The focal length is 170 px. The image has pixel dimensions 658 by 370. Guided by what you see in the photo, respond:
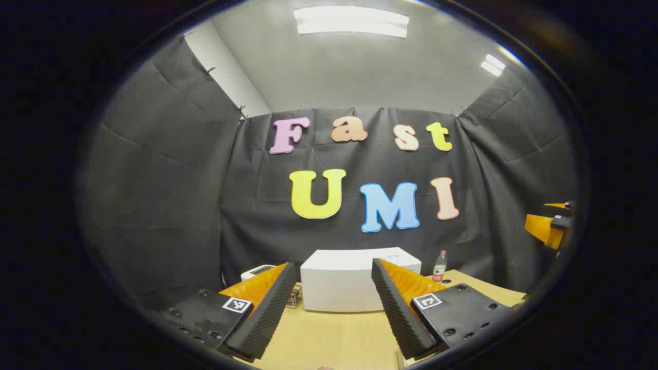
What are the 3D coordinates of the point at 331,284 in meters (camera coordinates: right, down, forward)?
(0.006, 0.380, 0.479)

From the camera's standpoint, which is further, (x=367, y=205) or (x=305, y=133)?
(x=305, y=133)

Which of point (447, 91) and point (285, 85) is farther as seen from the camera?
point (285, 85)

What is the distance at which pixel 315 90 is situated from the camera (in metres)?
2.196

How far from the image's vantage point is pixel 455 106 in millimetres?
1699

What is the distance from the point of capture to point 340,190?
959 mm

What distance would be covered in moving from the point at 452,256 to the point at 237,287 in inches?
45.35

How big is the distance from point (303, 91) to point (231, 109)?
1.584 metres

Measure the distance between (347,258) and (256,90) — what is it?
2900 millimetres

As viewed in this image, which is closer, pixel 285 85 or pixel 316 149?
pixel 316 149

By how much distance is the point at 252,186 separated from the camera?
987 millimetres

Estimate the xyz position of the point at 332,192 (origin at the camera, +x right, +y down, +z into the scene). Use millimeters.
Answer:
(13, 30, 958)

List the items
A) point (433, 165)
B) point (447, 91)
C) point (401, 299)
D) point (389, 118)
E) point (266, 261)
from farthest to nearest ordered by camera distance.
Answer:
1. point (447, 91)
2. point (389, 118)
3. point (433, 165)
4. point (266, 261)
5. point (401, 299)

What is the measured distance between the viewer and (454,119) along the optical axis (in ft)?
3.596

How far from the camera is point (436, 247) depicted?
78.9 centimetres

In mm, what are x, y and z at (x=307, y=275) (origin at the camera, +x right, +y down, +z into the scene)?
(-78, 345, 495)

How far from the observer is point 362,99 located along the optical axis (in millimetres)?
2263

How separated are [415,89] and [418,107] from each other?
1.391 ft

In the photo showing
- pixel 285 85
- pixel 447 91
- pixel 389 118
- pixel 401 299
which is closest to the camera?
pixel 401 299

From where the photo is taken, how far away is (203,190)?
802 millimetres

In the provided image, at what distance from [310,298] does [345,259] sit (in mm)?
227

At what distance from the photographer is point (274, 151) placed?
1101mm

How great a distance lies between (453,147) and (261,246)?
5.266 feet
